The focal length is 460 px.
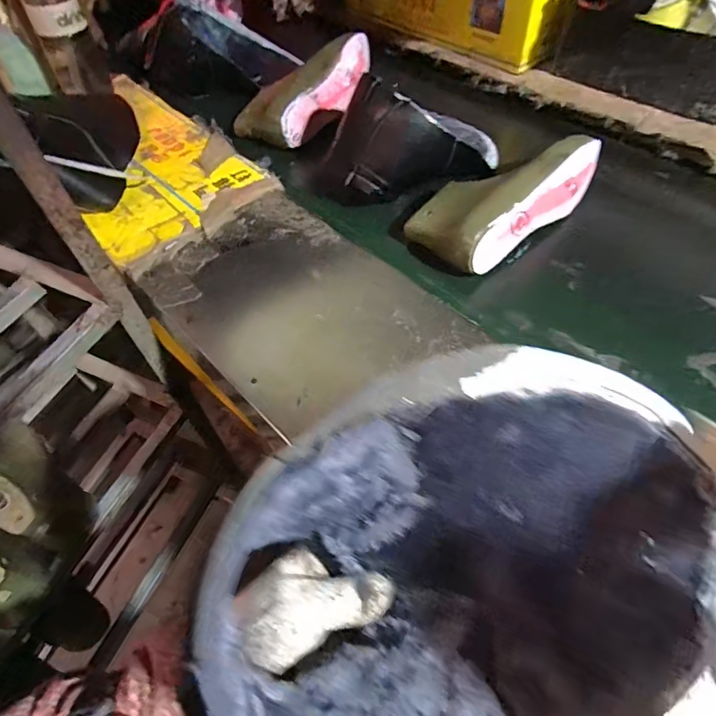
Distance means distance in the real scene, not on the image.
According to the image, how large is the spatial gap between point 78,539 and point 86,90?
67.3 centimetres

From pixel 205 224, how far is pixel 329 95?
1.066 ft

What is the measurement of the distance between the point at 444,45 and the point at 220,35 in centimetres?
41.4

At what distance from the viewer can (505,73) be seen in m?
0.758

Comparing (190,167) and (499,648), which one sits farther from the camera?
(190,167)

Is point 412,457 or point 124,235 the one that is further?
point 124,235

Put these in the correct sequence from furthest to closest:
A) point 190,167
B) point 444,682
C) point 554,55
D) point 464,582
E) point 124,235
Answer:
point 554,55 → point 190,167 → point 124,235 → point 464,582 → point 444,682

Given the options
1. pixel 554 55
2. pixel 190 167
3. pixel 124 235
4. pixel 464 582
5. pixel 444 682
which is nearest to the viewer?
pixel 444 682

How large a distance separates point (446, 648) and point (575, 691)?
6.3 centimetres

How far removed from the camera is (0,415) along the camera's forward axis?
40.0cm

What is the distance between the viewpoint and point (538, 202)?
520mm

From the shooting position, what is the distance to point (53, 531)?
21.06 inches

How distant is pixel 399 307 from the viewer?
47.4cm

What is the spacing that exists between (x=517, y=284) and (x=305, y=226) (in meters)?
0.263

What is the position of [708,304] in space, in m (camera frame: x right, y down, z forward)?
(0.380, -0.058, 0.497)

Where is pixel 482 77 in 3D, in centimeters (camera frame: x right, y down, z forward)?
(21.0, -47.4, 77.4)

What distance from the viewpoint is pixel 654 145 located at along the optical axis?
25.57 inches

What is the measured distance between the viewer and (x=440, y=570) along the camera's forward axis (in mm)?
261

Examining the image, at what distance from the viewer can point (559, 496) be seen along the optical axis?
0.239 m

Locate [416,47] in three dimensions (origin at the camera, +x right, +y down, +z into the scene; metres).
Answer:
(0.108, -0.571, 0.843)

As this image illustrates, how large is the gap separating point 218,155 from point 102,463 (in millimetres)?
576

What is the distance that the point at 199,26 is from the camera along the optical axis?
820 mm

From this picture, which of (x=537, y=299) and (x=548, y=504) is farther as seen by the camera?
(x=537, y=299)
